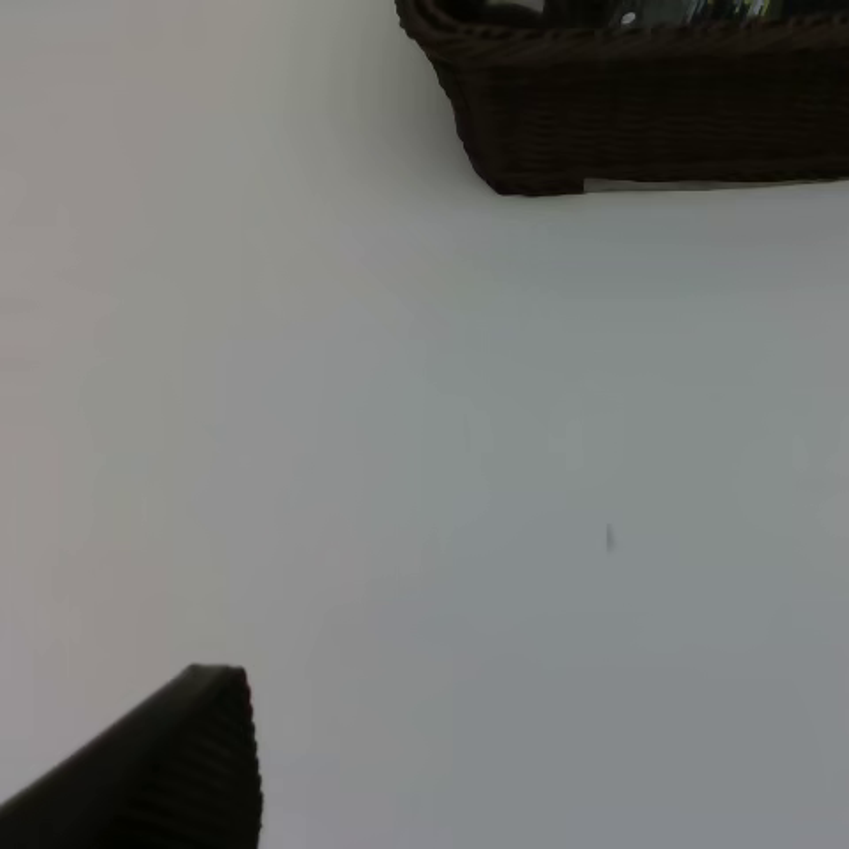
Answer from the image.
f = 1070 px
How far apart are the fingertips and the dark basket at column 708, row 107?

16.5 inches

